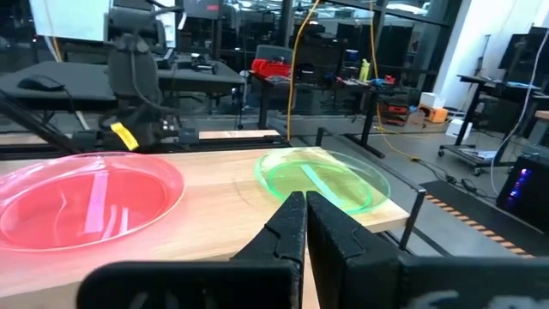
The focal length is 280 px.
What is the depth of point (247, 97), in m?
3.261
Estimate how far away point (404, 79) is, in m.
4.079
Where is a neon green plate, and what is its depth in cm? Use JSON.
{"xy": [304, 170], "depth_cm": 35.4}
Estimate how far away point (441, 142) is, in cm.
367.6
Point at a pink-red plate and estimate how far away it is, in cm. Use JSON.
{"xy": [79, 200], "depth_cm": 24.5}
